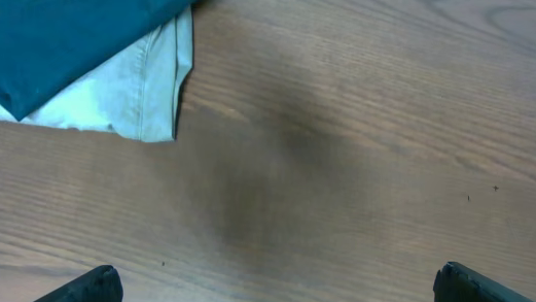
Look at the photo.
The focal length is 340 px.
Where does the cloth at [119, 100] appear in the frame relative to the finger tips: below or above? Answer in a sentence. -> In the frame, the cloth at [119, 100] is above the finger tips.
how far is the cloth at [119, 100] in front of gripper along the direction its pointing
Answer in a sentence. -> The cloth at [119, 100] is 0.25 m ahead.
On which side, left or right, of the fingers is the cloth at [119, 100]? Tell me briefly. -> Left, as far as I can tell.
